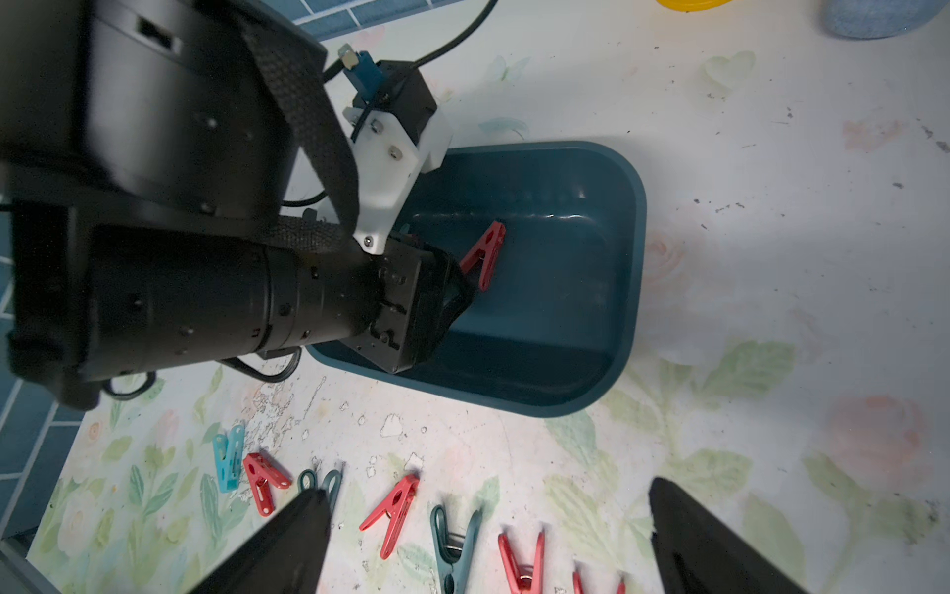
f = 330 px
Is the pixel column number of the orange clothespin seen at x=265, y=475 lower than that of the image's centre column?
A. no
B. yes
B.

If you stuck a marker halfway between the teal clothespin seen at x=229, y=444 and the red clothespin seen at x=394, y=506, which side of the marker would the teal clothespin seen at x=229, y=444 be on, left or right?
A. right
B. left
B.

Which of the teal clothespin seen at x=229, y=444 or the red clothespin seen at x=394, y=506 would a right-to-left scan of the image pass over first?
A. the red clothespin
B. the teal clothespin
A.

